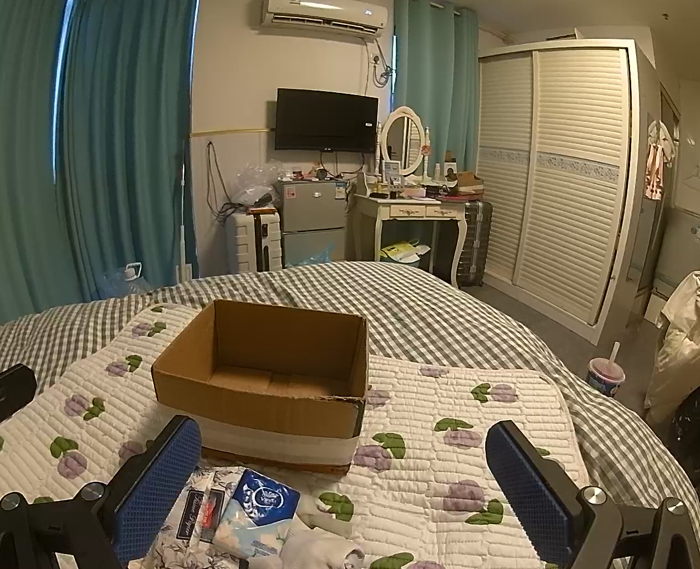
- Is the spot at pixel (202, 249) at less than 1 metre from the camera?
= no
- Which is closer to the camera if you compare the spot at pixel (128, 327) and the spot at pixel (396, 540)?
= spot at pixel (396, 540)
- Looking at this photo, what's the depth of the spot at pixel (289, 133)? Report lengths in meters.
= 2.09
